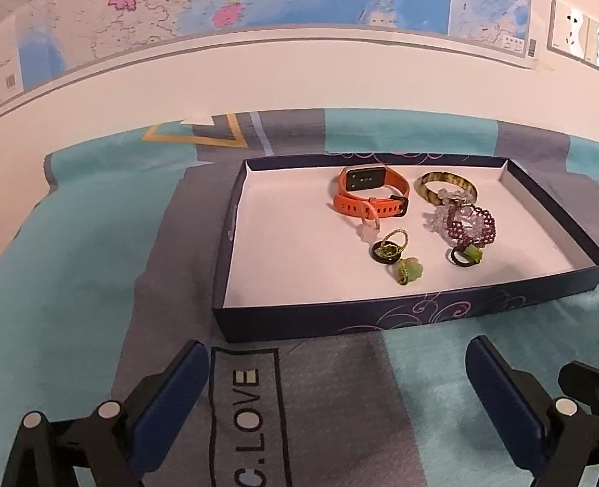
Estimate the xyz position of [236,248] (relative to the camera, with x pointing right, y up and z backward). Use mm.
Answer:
(-49, -4, -245)

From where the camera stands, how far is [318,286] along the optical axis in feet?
0.694

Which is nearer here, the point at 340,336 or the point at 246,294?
the point at 340,336

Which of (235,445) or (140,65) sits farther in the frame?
(140,65)

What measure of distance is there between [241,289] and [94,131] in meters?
0.373

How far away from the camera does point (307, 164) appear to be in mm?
308

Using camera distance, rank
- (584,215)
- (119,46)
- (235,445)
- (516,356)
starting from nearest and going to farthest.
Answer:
(235,445) → (516,356) → (584,215) → (119,46)

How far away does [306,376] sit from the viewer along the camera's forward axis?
0.164 m

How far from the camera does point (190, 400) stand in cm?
9.1

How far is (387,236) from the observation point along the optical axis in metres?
0.243

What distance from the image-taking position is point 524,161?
40.0 cm

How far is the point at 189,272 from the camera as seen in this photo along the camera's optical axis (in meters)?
0.226

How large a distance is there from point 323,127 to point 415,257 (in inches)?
9.28

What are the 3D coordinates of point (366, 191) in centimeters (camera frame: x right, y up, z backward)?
(6.4, 5.0, -30.1)

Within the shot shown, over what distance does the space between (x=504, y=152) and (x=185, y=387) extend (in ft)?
1.618

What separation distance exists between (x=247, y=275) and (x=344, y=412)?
0.115 m

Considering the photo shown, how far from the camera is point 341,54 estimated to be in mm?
344

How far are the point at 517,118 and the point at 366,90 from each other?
24.8 centimetres

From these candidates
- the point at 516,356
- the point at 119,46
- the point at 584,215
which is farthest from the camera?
the point at 119,46

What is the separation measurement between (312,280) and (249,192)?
0.129 meters

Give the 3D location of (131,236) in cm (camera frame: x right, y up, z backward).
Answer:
(-15.6, 0.7, -26.6)

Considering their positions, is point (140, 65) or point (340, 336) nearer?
point (340, 336)

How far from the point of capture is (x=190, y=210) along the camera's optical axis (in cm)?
28.8
